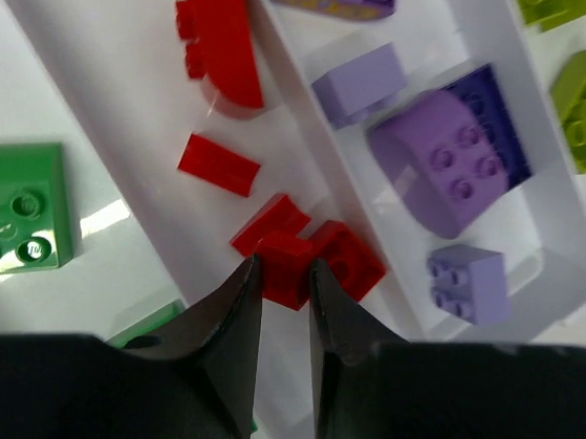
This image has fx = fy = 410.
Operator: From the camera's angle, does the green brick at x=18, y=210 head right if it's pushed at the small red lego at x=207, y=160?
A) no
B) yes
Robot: B
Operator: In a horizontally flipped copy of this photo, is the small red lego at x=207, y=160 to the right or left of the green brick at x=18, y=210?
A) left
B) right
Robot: A
